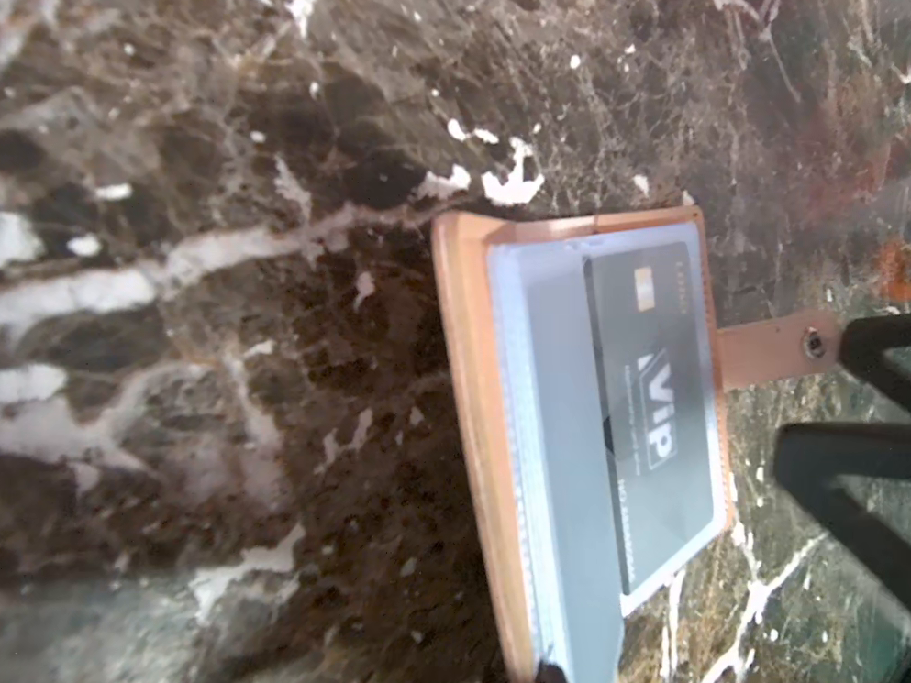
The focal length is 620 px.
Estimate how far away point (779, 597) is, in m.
0.265
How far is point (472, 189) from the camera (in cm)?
13.9
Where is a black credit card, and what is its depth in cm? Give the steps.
Location: (635, 391)
Opposite edges: (639, 249), (676, 553)
Size in pixels = sqrt((676 - 639)^2 + (553 - 249)^2) = 306 px
Real size: about 8.4 cm
Depth = focal length * real size / size in pixels = 620 * 8.4 / 306 = 17.0 cm
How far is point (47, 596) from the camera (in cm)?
8.2
